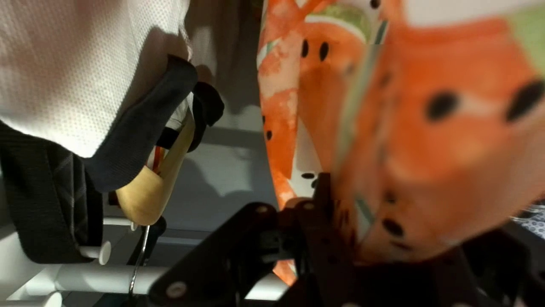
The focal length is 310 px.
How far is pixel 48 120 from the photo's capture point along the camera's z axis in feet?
0.50

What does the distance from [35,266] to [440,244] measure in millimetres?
274

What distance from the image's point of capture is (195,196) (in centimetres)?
55.2

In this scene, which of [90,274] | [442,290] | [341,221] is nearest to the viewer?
[442,290]

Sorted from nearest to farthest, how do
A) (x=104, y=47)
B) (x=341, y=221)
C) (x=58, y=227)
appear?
(x=341, y=221) < (x=104, y=47) < (x=58, y=227)

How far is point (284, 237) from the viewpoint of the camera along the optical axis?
120 millimetres

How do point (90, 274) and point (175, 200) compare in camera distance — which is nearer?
point (90, 274)

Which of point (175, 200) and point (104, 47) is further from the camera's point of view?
point (175, 200)

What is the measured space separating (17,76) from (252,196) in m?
0.45

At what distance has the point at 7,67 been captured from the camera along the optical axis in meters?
0.12

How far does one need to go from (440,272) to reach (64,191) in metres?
0.23

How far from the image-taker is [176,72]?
0.24 m

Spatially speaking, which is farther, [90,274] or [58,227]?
[90,274]

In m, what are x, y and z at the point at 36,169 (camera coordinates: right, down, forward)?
(-0.148, 0.009, 0.195)

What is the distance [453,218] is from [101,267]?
300mm

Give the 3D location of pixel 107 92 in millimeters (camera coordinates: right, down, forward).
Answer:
(-97, -36, 181)

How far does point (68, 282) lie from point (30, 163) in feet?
0.42

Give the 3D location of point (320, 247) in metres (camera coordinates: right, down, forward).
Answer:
(0.014, 0.028, 0.093)

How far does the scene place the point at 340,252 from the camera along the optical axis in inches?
3.60

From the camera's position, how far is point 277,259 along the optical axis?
122 millimetres

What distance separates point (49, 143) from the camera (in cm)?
19.6

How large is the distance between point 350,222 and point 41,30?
0.15 m

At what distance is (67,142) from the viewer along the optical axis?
0.17 m
